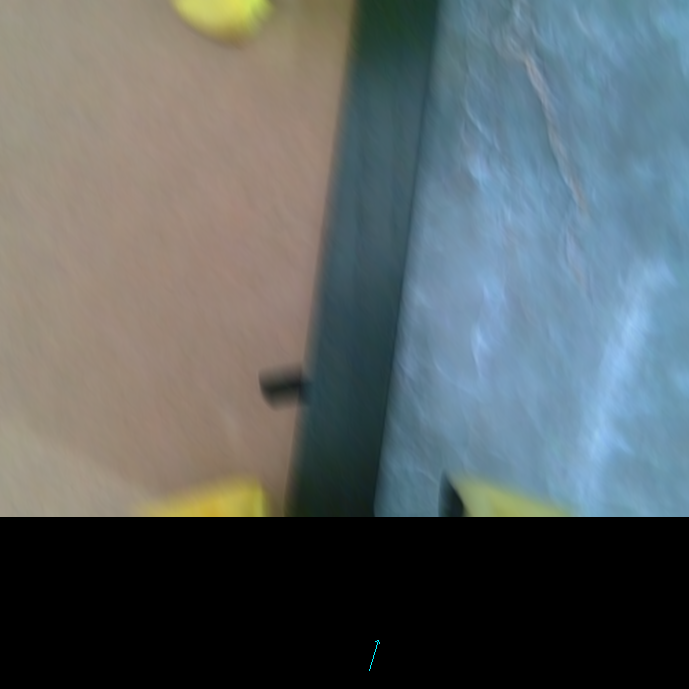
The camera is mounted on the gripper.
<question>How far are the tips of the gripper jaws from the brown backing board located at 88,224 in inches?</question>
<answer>3.8 inches</answer>
